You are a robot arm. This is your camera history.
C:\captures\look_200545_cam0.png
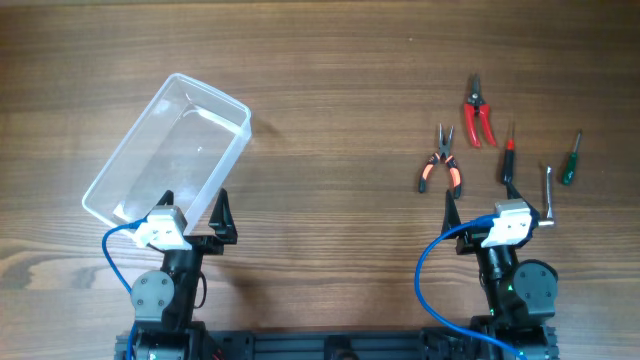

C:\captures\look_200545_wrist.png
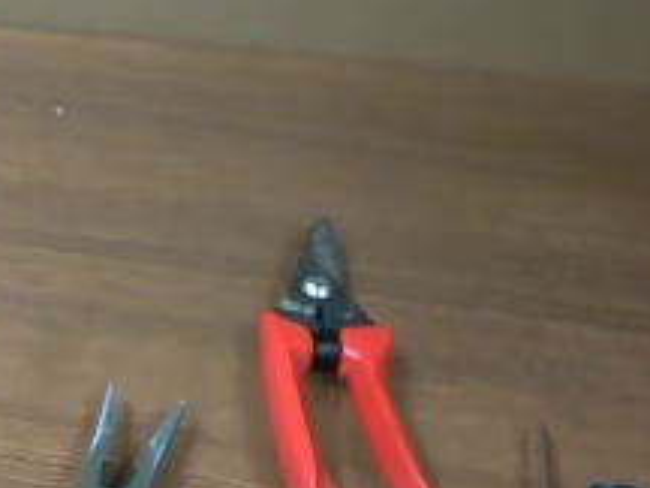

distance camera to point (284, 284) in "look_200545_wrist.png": 43 centimetres
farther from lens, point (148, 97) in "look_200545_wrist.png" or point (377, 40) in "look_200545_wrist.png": point (377, 40) in "look_200545_wrist.png"
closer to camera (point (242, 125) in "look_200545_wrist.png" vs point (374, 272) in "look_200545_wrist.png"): point (374, 272) in "look_200545_wrist.png"
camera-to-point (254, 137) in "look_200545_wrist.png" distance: 53 centimetres
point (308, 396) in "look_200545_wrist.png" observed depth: 36 centimetres
